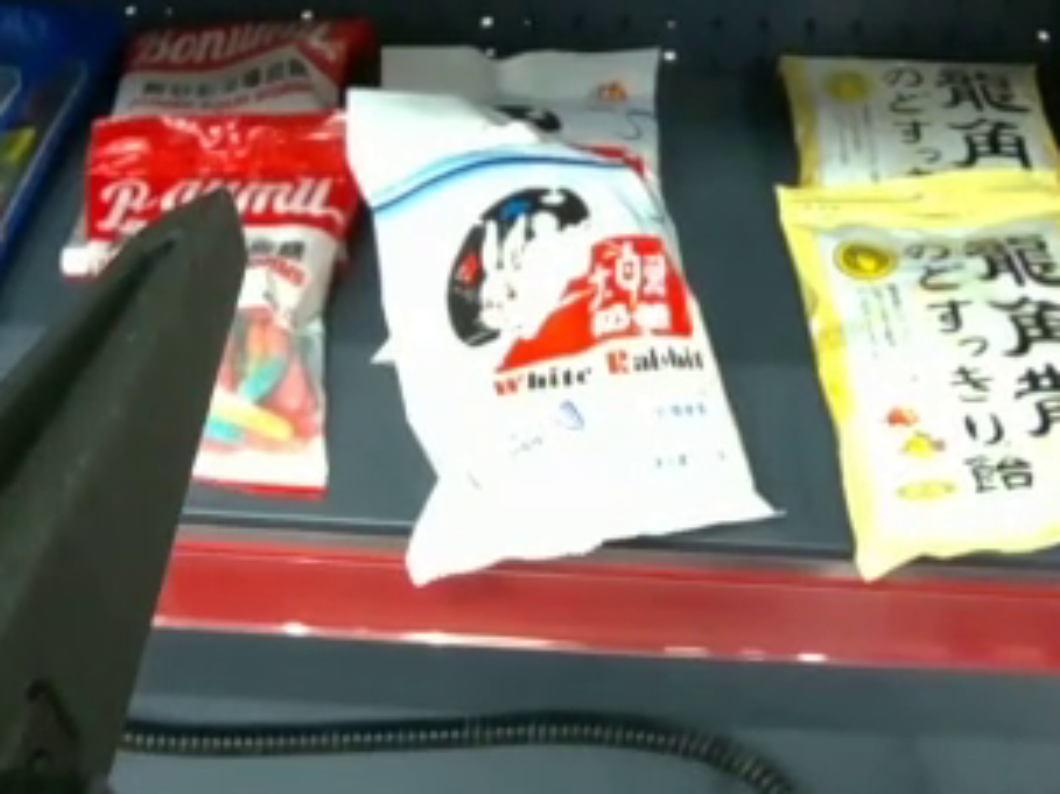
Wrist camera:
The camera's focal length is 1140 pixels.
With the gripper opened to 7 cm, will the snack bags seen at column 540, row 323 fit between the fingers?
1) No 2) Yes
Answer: 1) No
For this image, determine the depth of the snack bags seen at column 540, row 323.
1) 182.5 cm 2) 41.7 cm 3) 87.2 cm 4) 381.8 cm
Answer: 2) 41.7 cm
